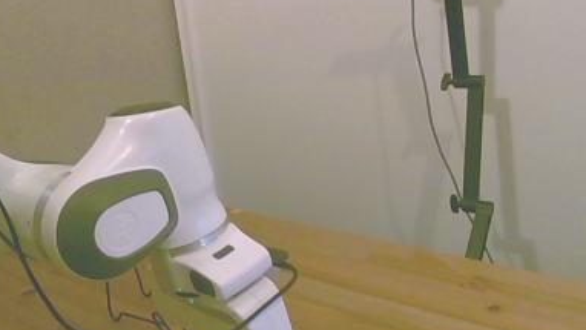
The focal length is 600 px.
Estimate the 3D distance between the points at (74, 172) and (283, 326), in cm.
23.1
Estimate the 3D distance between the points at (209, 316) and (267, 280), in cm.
8.4
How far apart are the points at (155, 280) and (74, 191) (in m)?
0.214
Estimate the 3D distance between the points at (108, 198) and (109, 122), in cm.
8.8
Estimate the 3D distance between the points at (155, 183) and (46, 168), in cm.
12.9
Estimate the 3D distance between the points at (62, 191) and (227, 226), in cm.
16.8
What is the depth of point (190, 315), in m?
0.625
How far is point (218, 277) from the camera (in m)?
0.530
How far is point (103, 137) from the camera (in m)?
0.537
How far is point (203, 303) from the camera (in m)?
0.598
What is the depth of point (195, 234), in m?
0.557
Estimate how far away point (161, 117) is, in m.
0.541
